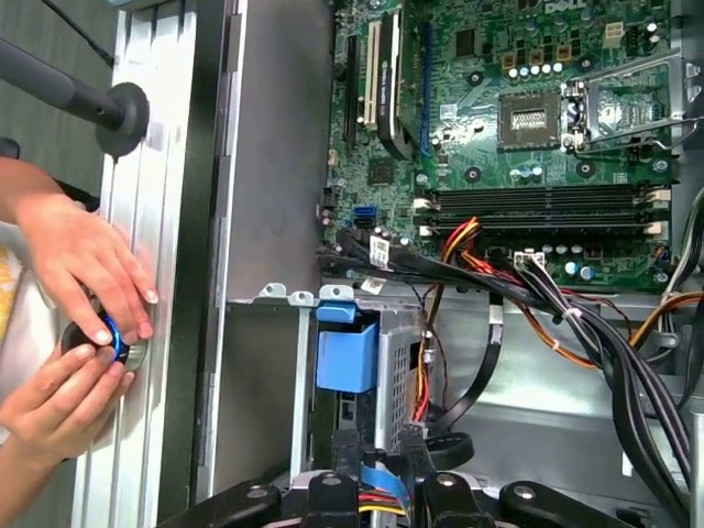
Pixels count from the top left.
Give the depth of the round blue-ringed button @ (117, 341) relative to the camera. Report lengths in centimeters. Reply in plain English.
The depth of the round blue-ringed button @ (117, 341) is 41.7 cm.
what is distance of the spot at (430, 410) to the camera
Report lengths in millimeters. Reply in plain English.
Seen from the camera, the spot at (430, 410) lies at a depth of 311 mm.
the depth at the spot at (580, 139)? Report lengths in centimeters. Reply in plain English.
The z-distance from the camera to the spot at (580, 139) is 29.5 cm.
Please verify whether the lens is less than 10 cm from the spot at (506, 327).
No.
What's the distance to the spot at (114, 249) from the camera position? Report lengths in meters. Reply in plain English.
The spot at (114, 249) appears at a camera distance of 0.441 m.
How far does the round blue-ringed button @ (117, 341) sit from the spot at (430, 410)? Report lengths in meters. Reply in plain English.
Straight-line distance, the spot at (430, 410) to the round blue-ringed button @ (117, 341): 0.302 m.
